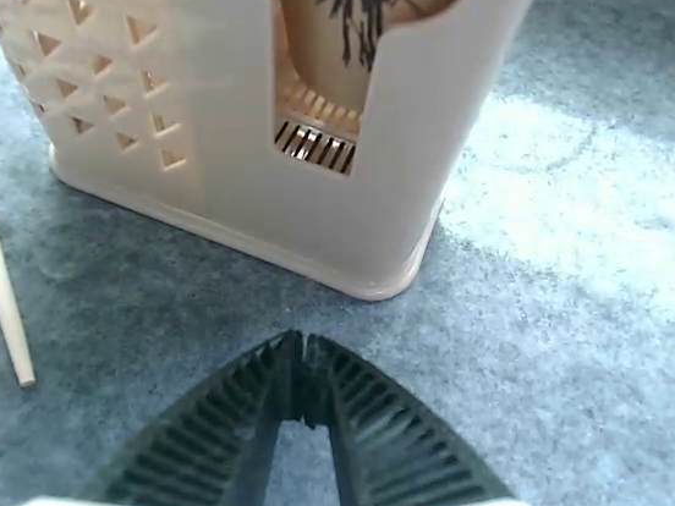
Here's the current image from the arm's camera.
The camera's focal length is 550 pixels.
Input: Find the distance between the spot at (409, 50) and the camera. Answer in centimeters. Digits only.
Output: 10.5
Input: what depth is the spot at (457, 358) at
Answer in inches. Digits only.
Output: 7.1
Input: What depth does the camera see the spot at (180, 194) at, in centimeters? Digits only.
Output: 18.2
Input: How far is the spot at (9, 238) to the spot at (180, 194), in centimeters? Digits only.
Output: 5.9
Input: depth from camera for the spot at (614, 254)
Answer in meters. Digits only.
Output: 0.211
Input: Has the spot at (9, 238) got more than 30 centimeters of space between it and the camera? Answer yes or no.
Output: no
